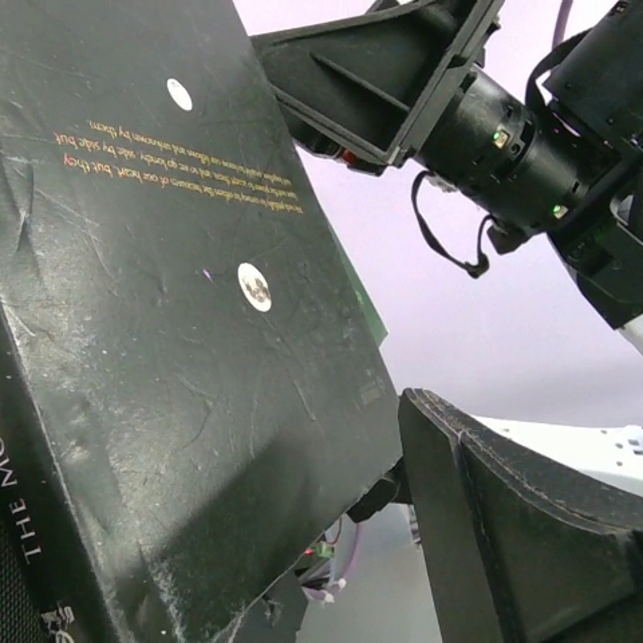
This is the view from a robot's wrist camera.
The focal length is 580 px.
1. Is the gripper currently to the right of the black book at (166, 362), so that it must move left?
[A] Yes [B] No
A
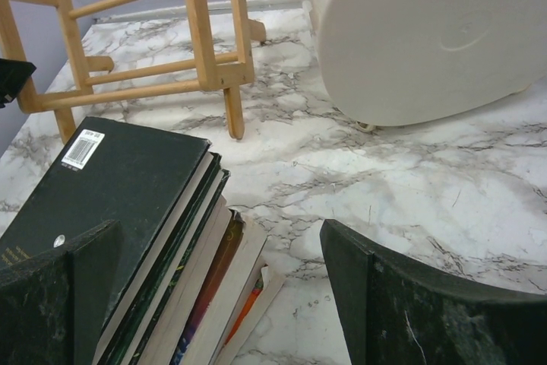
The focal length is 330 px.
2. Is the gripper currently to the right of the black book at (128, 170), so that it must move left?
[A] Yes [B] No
A
